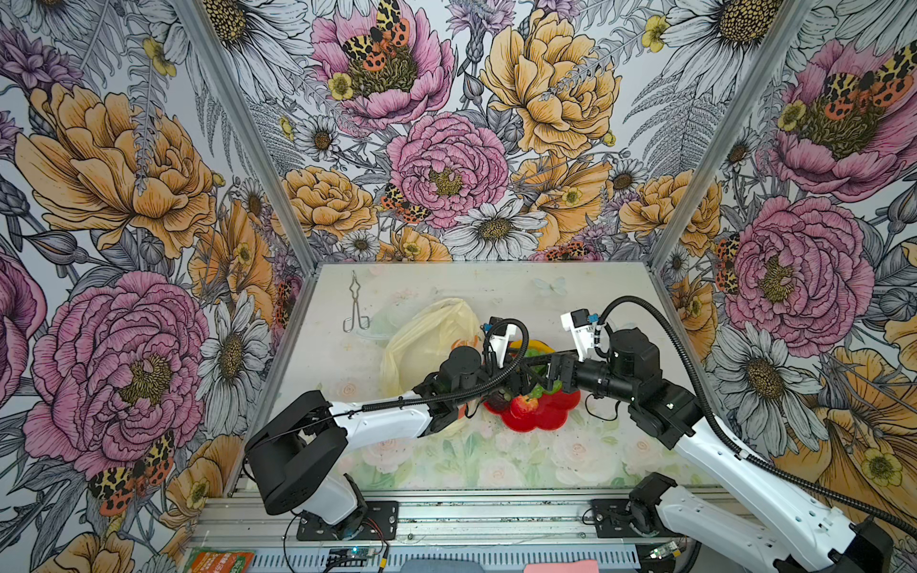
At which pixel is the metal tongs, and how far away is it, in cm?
(354, 287), 117.9 cm
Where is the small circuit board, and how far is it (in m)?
(342, 557), 0.736 m
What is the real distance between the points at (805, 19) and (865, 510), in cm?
88.0
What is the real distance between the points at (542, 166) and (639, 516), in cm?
84.5
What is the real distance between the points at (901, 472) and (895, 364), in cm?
17.0
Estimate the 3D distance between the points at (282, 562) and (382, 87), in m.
1.039
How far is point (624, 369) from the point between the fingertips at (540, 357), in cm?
21.2
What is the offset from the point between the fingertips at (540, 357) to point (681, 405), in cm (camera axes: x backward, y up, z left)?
22.3, -3.2, -16.2
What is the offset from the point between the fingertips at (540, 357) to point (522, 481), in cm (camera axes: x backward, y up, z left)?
-5.4, -28.3, 3.0
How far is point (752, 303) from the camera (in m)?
0.862
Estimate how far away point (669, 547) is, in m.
0.725
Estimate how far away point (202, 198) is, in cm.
77.1
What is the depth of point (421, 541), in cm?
73.4
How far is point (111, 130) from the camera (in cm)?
57.4
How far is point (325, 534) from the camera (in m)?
0.735
